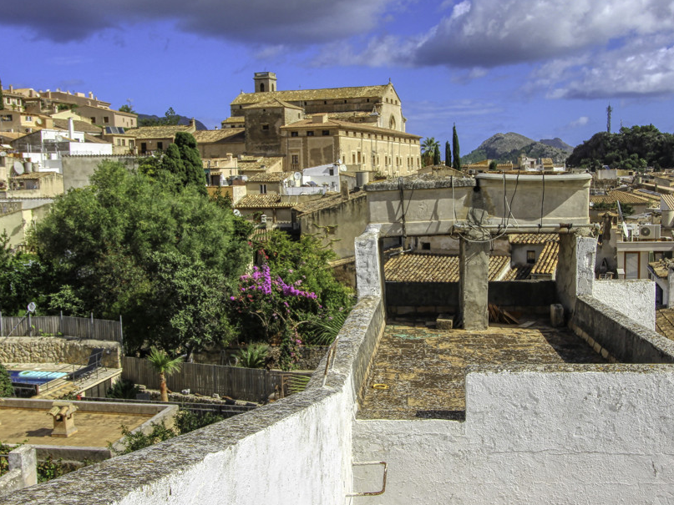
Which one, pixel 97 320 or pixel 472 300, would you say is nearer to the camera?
pixel 472 300

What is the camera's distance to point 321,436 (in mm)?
3958

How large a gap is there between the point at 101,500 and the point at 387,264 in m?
22.1

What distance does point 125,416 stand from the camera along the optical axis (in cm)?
1617

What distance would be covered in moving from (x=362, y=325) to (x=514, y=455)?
1.93 meters

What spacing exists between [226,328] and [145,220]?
6.30 meters

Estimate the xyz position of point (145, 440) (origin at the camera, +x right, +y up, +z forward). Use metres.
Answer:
(-3.43, -3.38, 12.94)

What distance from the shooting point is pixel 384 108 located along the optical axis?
252ft

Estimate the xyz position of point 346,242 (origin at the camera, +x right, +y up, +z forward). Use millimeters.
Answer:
(395, 411, 29516)

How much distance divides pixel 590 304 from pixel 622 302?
1.11m

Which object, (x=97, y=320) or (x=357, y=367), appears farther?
(x=97, y=320)

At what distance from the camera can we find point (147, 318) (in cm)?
2281

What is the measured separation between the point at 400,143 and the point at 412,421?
246 ft

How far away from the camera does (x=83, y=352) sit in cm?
2180

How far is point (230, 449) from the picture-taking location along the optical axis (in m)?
2.75

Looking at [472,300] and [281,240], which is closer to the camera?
[472,300]

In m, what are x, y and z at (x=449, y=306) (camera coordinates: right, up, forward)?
(1.44, -0.69, 8.99)

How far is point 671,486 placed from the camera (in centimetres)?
468

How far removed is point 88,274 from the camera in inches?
995

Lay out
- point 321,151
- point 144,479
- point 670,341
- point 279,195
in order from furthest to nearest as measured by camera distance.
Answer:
1. point 321,151
2. point 279,195
3. point 670,341
4. point 144,479

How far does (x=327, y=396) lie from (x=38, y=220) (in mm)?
30830

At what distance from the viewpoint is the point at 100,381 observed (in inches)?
785

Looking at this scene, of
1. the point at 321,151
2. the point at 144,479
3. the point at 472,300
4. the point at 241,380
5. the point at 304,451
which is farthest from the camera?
the point at 321,151
